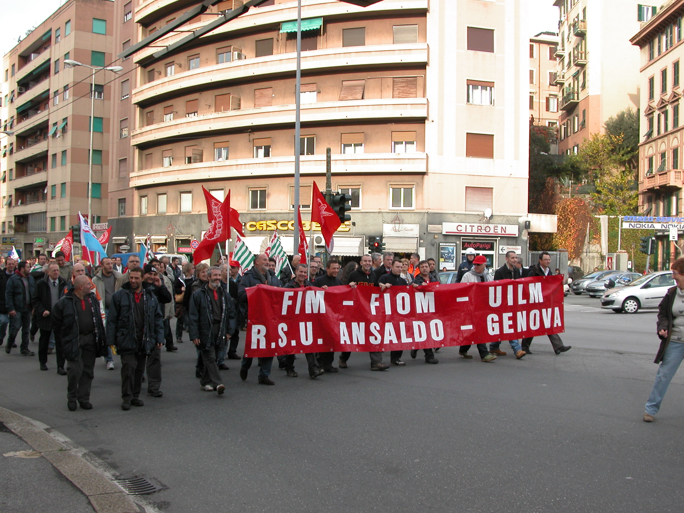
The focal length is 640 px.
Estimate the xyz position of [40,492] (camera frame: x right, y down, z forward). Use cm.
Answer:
(-217, 170, 459)

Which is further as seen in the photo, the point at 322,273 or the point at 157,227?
the point at 157,227

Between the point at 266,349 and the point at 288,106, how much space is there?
91.2 feet

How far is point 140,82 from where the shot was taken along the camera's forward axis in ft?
141

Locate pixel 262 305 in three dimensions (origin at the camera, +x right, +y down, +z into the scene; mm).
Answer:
(-1134, 702, 9081)

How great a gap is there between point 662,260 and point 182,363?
44.4 m

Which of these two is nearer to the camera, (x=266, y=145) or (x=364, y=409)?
(x=364, y=409)

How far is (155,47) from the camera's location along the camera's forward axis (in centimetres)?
3935

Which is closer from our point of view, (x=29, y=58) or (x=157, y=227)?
(x=157, y=227)

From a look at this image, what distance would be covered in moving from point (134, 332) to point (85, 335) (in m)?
0.60

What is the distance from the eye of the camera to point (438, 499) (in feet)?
14.4

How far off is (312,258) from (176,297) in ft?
9.77

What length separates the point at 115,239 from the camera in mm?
44580

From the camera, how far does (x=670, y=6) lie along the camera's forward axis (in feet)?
148

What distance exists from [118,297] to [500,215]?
95.1ft

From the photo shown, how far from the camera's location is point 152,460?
5425mm

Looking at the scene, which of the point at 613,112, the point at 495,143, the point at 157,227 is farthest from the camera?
the point at 613,112

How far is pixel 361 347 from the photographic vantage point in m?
9.76

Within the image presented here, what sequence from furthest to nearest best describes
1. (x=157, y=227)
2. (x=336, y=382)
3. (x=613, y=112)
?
(x=613, y=112) → (x=157, y=227) → (x=336, y=382)

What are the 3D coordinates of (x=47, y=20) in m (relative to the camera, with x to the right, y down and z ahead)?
(-26.30, -21.10, 57.31)

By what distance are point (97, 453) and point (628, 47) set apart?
61037 mm

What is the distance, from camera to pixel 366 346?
9.79 meters

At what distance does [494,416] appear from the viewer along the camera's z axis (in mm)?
6686
